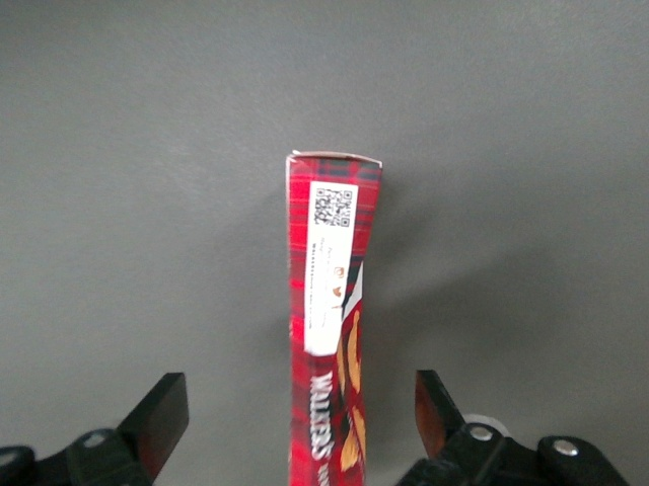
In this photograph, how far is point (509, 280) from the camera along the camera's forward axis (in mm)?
264

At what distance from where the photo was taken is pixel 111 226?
0.878 ft

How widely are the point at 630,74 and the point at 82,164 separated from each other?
13.89 inches

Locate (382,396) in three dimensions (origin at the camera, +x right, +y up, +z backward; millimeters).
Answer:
(39, -106, -280)

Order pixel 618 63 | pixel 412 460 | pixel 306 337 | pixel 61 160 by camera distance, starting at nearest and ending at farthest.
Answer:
1. pixel 306 337
2. pixel 618 63
3. pixel 61 160
4. pixel 412 460

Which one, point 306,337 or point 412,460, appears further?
point 412,460

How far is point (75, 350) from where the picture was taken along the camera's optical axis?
283mm

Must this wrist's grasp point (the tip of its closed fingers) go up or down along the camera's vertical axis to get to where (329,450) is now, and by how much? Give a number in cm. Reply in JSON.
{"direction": "down", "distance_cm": 3.9}

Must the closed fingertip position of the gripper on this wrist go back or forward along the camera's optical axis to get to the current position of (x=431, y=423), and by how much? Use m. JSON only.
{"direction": "back", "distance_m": 0.041}

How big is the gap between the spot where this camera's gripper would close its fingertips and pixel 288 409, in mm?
138

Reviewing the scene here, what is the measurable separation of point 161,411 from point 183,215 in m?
0.164

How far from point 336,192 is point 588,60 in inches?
7.93

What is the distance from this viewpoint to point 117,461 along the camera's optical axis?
9.3cm

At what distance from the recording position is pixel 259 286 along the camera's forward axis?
0.890 feet

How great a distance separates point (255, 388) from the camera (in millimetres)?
283

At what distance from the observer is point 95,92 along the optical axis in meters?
0.253

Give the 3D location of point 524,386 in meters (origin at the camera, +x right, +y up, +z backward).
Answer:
(0.138, -0.097, -0.274)

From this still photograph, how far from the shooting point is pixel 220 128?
10.03 inches

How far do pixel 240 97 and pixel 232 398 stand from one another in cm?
20.9

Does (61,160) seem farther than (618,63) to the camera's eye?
Yes

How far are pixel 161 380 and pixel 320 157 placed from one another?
10.0cm

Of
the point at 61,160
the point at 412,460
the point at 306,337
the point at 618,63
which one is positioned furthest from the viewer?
the point at 412,460

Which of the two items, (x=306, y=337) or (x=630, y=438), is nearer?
(x=306, y=337)

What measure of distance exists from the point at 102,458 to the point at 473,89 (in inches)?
10.15

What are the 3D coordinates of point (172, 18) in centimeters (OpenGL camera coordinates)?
(-9.7, 14.4, -24.4)

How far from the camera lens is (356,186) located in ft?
0.511

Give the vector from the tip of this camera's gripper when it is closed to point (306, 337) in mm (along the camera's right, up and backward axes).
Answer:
(3, 15, -1)
